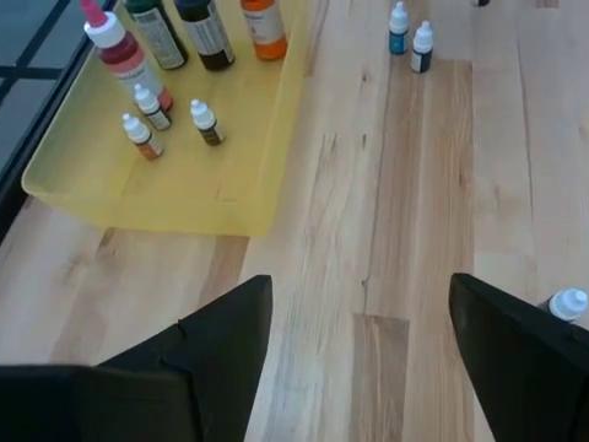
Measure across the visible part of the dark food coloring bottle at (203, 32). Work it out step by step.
Real size ≈ 3.4 cm
Edges: (190, 39), (223, 24)
Size in the image = sqrt((223 - 190)^2 + (39 - 24)^2) = 36 px
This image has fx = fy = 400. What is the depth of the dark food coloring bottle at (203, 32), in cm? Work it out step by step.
Distance = focal length * real size / size in the image = 400 * 3.4 / 36 = 37.8 cm
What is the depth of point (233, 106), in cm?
39.1
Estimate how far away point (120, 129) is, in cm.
38.3
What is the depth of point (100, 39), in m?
0.319
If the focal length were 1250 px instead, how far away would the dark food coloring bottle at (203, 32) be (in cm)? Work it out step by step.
Distance = focal length * real size / size in the image = 1250 * 3.4 / 36 = 118.1 cm
